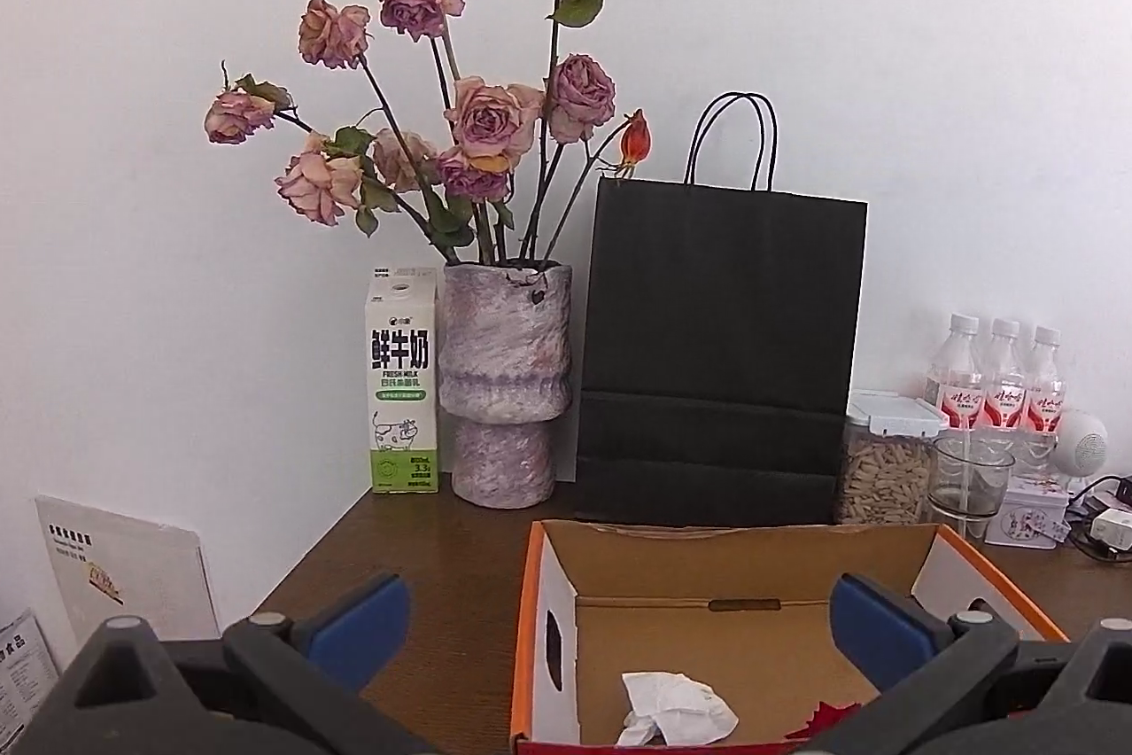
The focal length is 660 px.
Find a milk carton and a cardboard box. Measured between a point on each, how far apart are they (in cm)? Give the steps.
Milk carton: at (402, 295), depth ≈ 62.3 cm
Cardboard box: at (722, 607), depth ≈ 49.5 cm
Gap in the image plane ≈ 39.8 cm
Depth gap = 62.3 − 49.5 = 12.8 cm
Total distance = √(gap in the image plane² + depth gap²) = √(39.8² + 12.8²) = 41.8 cm
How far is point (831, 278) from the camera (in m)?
0.575
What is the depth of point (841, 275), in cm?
57.2
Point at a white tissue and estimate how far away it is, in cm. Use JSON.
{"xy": [682, 707], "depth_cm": 35.0}
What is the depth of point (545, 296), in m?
0.599
